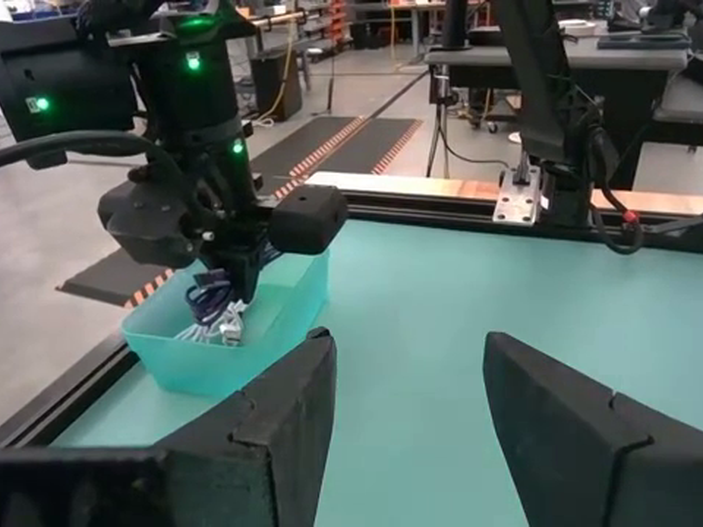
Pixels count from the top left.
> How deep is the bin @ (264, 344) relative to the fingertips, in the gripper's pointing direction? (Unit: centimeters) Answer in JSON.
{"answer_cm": 22.5}
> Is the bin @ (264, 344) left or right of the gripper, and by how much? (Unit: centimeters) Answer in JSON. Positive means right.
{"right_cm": -9.1}
